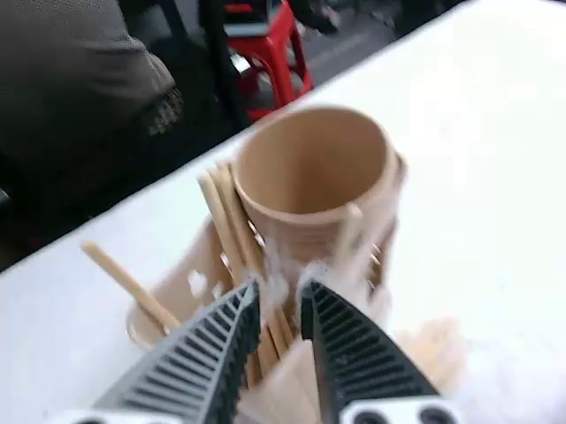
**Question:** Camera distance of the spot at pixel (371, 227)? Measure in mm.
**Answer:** approximately 183 mm

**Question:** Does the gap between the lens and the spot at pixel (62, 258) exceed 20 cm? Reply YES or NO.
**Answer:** YES

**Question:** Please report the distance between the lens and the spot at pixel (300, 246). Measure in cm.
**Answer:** approximately 17.9 cm

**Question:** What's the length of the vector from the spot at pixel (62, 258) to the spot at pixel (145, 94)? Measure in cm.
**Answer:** approximately 33.9 cm

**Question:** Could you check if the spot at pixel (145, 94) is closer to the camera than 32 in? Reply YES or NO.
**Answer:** YES

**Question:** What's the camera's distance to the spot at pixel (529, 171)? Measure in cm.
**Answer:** approximately 35.2 cm

